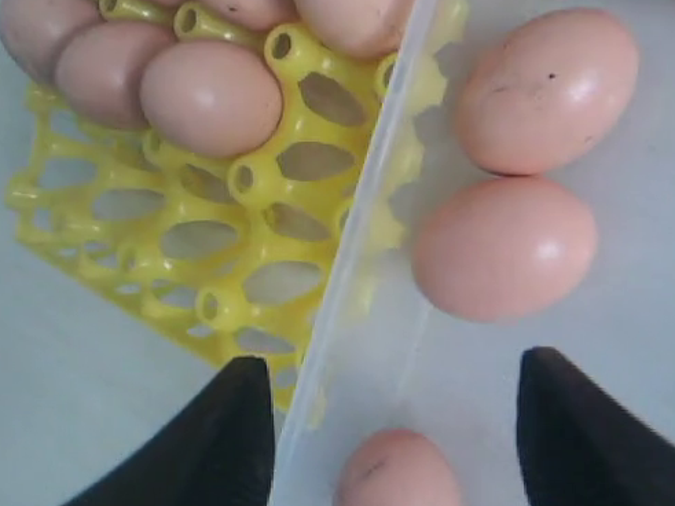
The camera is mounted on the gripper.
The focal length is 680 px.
Projected onto the approach axis, the distance from the fingertips to the tray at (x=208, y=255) comes to 15.5 cm.
I need to move sideways to line up with the tray, and the move is 7.2 cm left.
In this image, the loose eggs sit on the gripper's right.
The approach depth from the fingertips to the loose eggs is about 7.5 cm.
